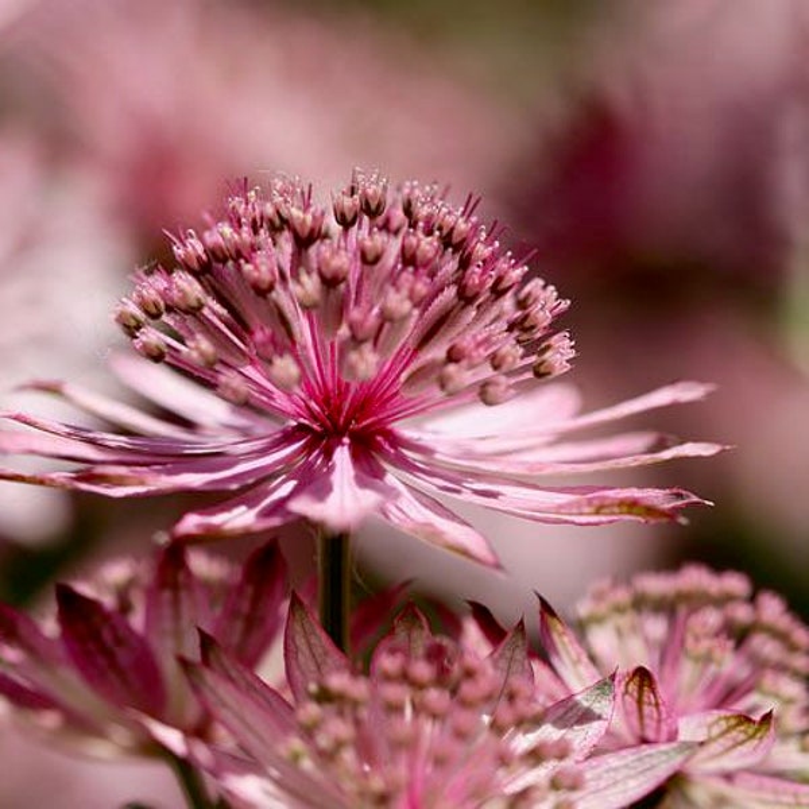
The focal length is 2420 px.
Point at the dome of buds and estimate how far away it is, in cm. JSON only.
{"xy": [347, 306], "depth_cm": 11.0}
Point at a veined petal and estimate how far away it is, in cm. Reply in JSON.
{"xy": [554, 467], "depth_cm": 11.1}
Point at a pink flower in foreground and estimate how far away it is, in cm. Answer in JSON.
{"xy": [413, 731], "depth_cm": 9.5}
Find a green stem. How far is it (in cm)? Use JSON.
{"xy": [335, 585], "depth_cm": 10.2}
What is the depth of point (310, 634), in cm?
9.8
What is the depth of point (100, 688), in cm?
10.5
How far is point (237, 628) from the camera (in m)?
0.109
